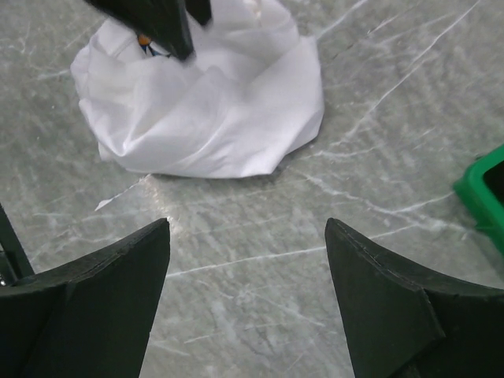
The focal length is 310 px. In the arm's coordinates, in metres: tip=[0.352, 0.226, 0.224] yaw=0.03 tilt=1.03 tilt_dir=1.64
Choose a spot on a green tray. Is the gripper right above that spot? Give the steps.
Green tray: at (480, 189)
Going straight down, the gripper lands at: (269, 230)
Offset right in the image ≈ 0.199 m
Offset up in the image ≈ 0.036 m
Image right, in the arm's axes = (cos(yaw), sin(yaw)) = (cos(0.03), sin(0.03)) = (1.000, 0.030)
Image up, in the arm's axes = (-sin(yaw), cos(yaw)) = (-0.030, 1.000)
Move = offset right · image right + offset up · image up = 0.199 · (1.000, 0.030) + 0.036 · (-0.030, 1.000) = (0.198, 0.042) m
New position = tip + move = (0.352, 0.226) + (0.198, 0.042) = (0.550, 0.268) m
Distance to move = √(0.198² + 0.042²) = 0.202 m
Lined up (within 0.02 m)? 0.202 ≥ 0.02, so no
